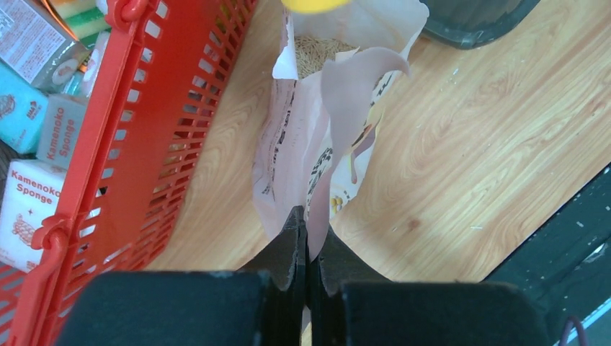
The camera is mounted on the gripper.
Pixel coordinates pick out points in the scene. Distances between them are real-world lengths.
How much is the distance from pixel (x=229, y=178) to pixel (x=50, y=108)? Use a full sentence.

Measured in 3D, the distance from pixel (x=229, y=178) to pixel (x=50, y=108) is 204 millimeters.

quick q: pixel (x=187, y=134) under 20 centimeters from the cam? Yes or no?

No.

